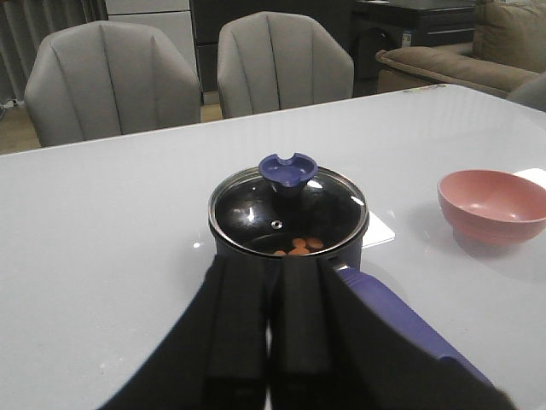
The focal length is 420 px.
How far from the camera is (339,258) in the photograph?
390mm

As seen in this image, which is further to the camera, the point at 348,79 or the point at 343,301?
the point at 348,79

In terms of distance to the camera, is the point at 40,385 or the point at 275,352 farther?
the point at 40,385

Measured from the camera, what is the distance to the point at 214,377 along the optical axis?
70 mm

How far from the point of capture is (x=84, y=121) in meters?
1.261

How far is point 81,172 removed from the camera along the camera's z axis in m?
0.737

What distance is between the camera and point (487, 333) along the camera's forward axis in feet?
1.337

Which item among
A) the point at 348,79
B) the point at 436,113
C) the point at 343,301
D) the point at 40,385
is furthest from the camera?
the point at 348,79

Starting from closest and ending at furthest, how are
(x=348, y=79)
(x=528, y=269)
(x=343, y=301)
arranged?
(x=343, y=301)
(x=528, y=269)
(x=348, y=79)

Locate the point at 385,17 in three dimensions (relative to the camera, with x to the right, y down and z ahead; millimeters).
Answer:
(571, -862, 2158)

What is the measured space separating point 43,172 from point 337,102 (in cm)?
67.1

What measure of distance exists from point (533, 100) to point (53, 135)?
48.72 inches

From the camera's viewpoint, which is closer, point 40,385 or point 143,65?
point 40,385

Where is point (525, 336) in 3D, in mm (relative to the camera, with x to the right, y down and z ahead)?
(240, 144, 402)

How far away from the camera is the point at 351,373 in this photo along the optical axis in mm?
68

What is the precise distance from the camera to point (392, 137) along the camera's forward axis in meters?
0.848

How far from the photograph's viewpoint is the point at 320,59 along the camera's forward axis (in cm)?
141.8

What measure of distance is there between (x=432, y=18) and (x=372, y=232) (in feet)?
5.741

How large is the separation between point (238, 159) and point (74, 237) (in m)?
0.312

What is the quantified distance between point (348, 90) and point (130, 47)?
708mm

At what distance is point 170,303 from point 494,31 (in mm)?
1791

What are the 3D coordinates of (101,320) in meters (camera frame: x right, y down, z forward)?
(-0.178, 0.139, 0.436)

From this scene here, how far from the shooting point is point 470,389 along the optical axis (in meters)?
0.063
